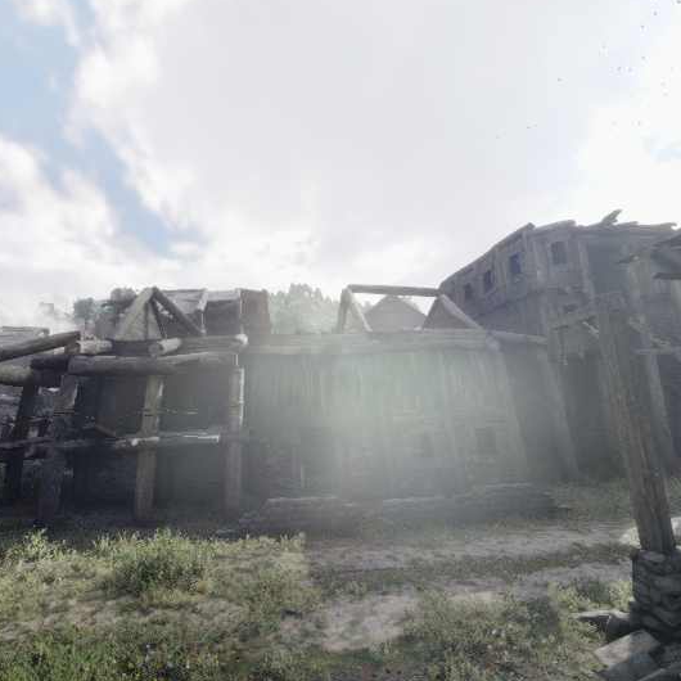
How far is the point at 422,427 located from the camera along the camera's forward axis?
1474 cm

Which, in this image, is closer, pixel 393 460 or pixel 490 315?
pixel 393 460

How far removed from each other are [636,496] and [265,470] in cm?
1062

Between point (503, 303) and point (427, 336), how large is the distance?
5848mm

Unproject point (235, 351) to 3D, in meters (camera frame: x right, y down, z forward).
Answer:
(-3.07, 0.33, 12.08)

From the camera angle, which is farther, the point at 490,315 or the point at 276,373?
the point at 490,315

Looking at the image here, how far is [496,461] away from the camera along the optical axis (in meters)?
14.9

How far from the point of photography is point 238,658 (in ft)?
17.1

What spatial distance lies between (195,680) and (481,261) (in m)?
20.5

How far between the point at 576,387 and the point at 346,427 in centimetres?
1160

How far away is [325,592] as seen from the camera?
671cm

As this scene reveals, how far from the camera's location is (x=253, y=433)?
1364 cm

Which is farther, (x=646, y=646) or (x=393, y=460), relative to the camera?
(x=393, y=460)

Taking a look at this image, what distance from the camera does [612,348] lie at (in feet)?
19.4

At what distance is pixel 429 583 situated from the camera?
719 centimetres

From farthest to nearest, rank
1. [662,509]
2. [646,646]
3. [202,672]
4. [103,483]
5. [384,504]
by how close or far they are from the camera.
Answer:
[103,483] > [384,504] > [662,509] > [646,646] > [202,672]

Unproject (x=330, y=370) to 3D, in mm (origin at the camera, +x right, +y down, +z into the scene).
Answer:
(-340, 1092, 14762)

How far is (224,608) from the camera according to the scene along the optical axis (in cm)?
633

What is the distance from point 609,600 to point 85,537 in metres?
10.9

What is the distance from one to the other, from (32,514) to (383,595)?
34.9ft

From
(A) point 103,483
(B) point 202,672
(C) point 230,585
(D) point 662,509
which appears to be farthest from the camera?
(A) point 103,483

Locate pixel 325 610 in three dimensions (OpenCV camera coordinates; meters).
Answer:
(-0.22, 4.09, 6.27)

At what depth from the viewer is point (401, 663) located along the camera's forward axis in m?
5.18
